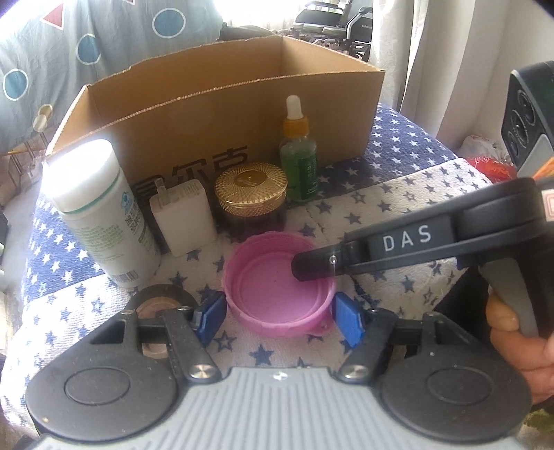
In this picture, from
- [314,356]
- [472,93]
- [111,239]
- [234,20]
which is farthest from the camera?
[234,20]

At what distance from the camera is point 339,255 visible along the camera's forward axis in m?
0.14

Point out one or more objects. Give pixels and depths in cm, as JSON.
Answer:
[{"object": "green dropper bottle", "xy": [300, 163], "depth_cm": 23.0}, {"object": "open cardboard box", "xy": [225, 121], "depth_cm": 19.5}, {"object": "gold-lidded jar", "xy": [251, 190], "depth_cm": 20.3}, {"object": "black tape roll", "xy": [156, 301], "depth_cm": 17.8}, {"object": "white bottle", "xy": [104, 215], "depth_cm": 13.7}, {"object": "pink lid", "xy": [270, 294], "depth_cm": 16.7}]

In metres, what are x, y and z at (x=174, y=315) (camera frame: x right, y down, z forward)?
(-0.043, 0.032, 0.094)

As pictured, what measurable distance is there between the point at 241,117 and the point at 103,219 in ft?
0.44

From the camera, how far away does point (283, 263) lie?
0.595 ft

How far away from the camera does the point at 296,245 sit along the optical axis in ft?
0.59

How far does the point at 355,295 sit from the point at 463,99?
1359 millimetres

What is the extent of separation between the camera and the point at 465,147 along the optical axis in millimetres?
1218

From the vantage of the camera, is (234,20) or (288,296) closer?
(288,296)

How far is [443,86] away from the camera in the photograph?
85.3 cm

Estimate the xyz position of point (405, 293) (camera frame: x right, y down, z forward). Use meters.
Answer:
(0.108, 0.049, 0.201)

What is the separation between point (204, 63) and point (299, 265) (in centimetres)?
34.8

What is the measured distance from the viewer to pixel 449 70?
78.5 centimetres

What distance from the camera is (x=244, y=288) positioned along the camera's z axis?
0.554 feet

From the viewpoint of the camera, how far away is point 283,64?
366 mm

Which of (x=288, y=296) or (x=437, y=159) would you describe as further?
(x=437, y=159)

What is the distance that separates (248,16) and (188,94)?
1.75 meters
